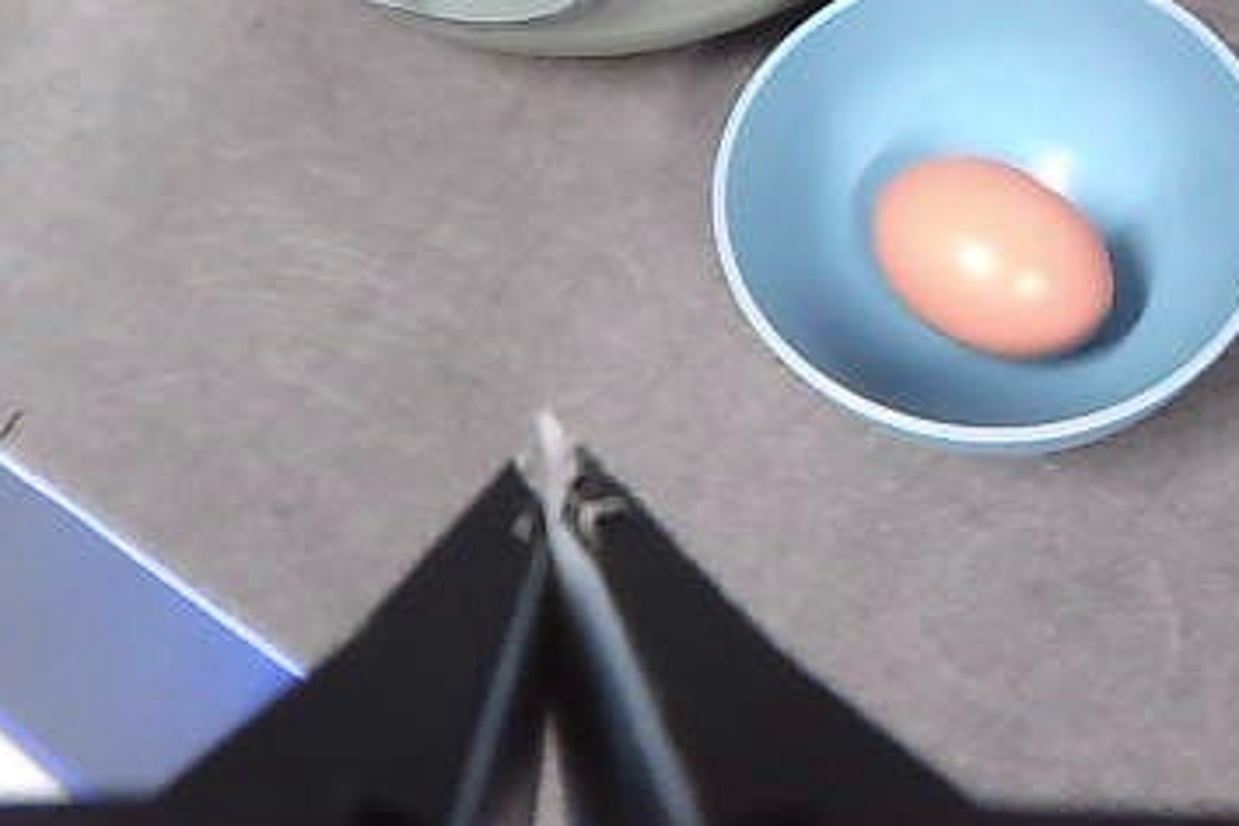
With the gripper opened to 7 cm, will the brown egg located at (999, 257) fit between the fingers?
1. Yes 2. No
1.
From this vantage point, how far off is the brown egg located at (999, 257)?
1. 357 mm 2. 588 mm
1.
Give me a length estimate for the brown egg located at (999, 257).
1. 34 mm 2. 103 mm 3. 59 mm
3.
